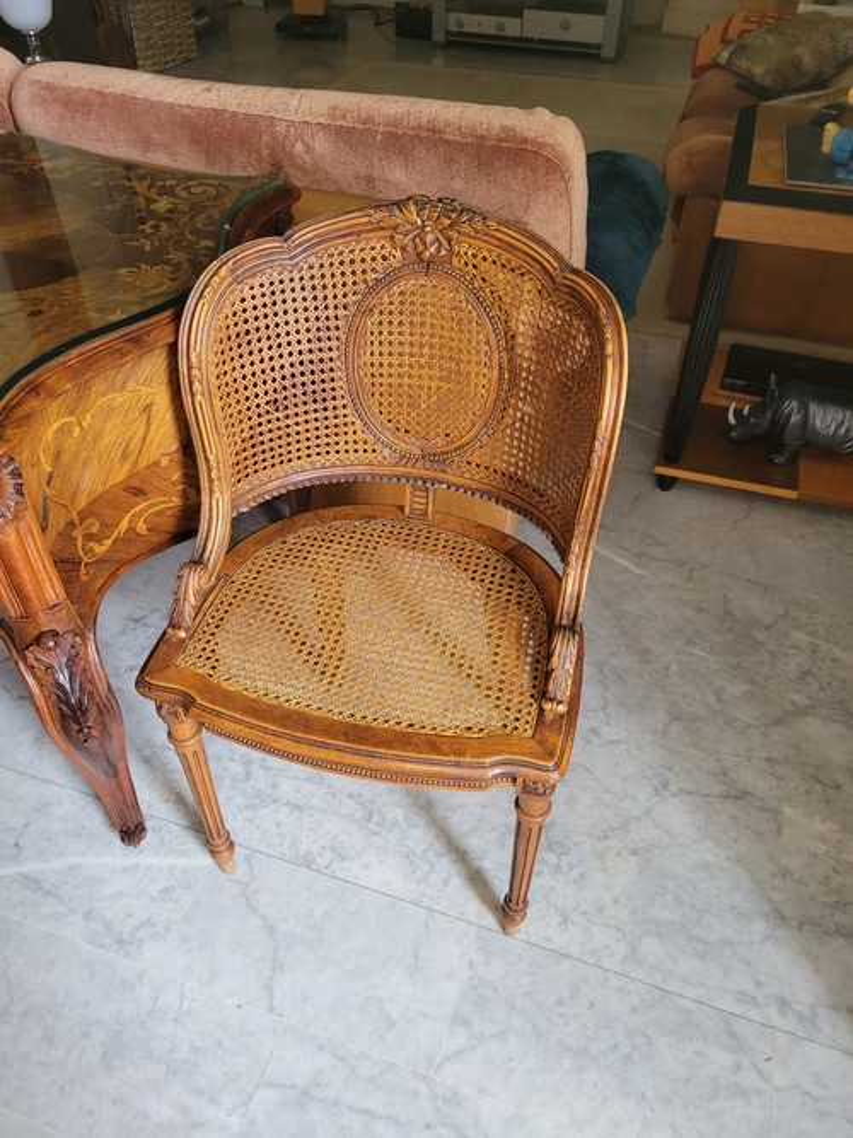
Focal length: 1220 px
In the real world, how wide is the oval cane medallion located at (423, 362)? ~0.20 m.
What's the distance from my viewpoint to the oval cane medallion located at (423, 362)? ~1.57 m.
In the real world, how long is the carved flower ornament located at (430, 226)? ~0.12 m.
